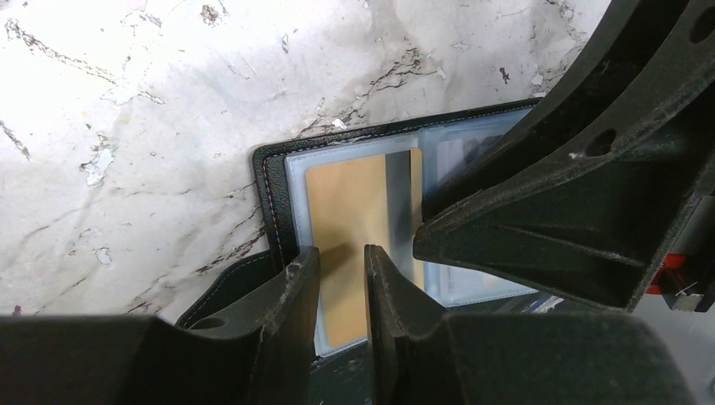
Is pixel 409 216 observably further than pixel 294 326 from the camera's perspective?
Yes

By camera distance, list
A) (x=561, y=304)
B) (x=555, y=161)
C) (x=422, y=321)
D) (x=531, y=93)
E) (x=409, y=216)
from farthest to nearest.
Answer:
1. (x=561, y=304)
2. (x=531, y=93)
3. (x=409, y=216)
4. (x=555, y=161)
5. (x=422, y=321)

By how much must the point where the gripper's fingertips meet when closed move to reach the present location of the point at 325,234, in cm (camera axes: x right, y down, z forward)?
(-0.7, -0.7, 0.3)

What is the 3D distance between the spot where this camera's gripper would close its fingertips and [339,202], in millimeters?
20

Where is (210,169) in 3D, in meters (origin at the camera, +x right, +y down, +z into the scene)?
(-0.053, -0.013, 0.128)

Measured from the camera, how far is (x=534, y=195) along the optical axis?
0.125 meters

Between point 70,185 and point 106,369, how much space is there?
0.344 ft

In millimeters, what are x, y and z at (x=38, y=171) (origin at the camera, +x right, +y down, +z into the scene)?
(-94, -10, 105)

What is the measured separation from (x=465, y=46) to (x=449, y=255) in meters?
0.095

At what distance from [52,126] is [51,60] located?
18 millimetres

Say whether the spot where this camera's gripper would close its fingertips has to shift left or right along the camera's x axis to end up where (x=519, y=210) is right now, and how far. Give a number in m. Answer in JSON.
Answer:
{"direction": "right", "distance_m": 0.064}

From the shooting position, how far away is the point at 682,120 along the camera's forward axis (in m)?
0.096

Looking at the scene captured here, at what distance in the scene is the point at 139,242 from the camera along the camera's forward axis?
0.403ft

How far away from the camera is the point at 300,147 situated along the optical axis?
0.459 feet

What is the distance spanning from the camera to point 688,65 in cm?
8.5

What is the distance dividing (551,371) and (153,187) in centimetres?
12.5

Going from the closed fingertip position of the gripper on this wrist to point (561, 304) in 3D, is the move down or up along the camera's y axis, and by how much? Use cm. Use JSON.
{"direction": "down", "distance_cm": 5.2}

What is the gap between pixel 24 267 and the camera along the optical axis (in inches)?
4.31

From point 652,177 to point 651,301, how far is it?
32.7 cm

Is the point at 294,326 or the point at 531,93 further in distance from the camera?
the point at 531,93

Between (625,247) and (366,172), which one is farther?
(366,172)

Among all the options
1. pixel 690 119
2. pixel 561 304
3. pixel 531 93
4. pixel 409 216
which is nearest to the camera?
pixel 690 119

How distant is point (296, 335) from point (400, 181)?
8.8cm

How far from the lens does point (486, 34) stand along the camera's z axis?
0.557ft

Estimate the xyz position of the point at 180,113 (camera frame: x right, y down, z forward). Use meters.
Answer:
(-0.059, -0.030, 0.118)

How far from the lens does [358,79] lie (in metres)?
0.145

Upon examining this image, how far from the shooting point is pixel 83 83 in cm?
10.4
